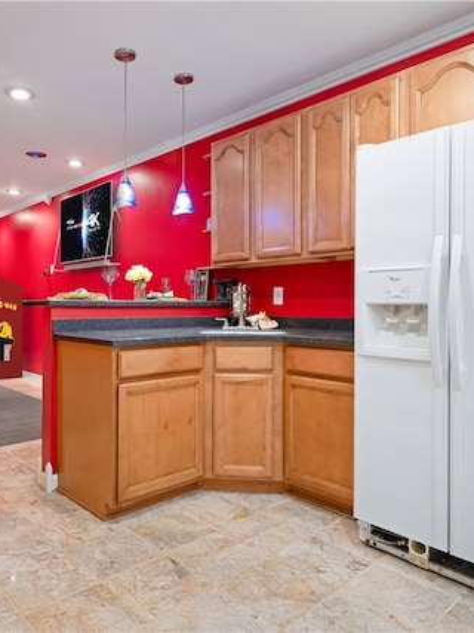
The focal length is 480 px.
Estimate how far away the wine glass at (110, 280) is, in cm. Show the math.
Edge pixels: (109, 265), (111, 299)
Actual size ≈ 24.6 cm
Size in pixels = √((111 − 109)² + (299 − 265)²) = 34 px
Depth = focal length × actual size ÷ size in pixels = 480 × 24.6 ÷ 34 = 347.3 cm
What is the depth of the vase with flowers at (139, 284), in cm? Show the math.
Edge pixels: (138, 264), (138, 300)
Actual size ≈ 25.7 cm
Size in pixels = 300 − 264 = 36 px
Depth = focal length × actual size ÷ size in pixels = 480 × 25.7 ÷ 36 = 342.7 cm
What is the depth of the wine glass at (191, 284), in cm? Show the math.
Edge pixels: (190, 269), (192, 300)
Actual size ≈ 25.9 cm
Size in pixels = √((192 − 190)² + (300 − 269)²) = 31 px
Depth = focal length × actual size ÷ size in pixels = 480 × 25.9 ÷ 31 = 401.0 cm
